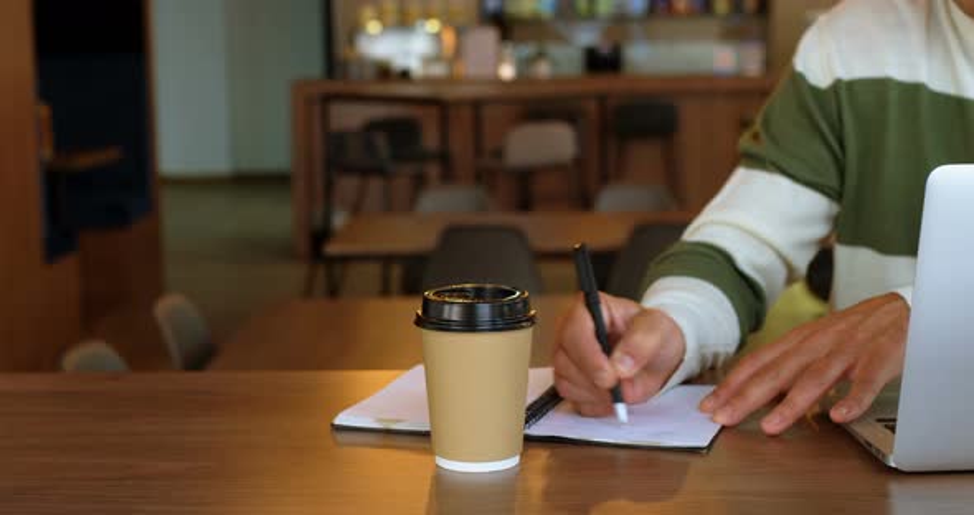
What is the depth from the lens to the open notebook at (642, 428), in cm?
118.8
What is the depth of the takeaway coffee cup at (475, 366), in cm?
101.7
